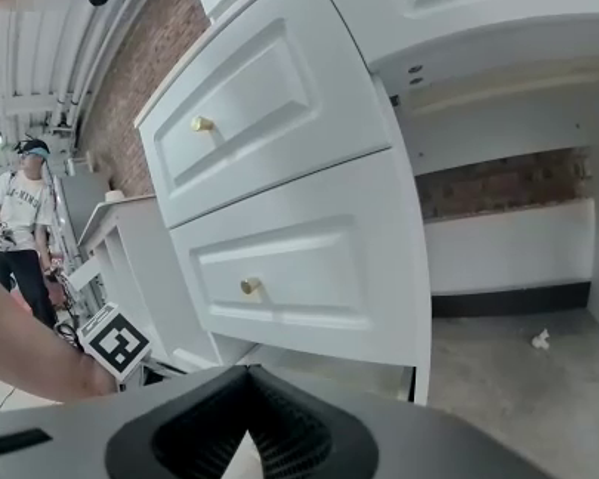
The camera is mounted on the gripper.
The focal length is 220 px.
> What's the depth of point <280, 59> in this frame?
Approx. 20.6 cm.
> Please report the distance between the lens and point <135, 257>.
Approx. 75.7 cm.
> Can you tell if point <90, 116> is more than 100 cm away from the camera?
Yes.
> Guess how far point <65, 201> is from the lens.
Approx. 139.8 cm.
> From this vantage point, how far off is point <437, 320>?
Approx. 79.7 cm.
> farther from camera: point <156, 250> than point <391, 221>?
Yes.
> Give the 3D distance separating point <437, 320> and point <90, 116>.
Approx. 383.6 cm.
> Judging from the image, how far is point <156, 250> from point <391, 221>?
Approx. 95.3 cm.
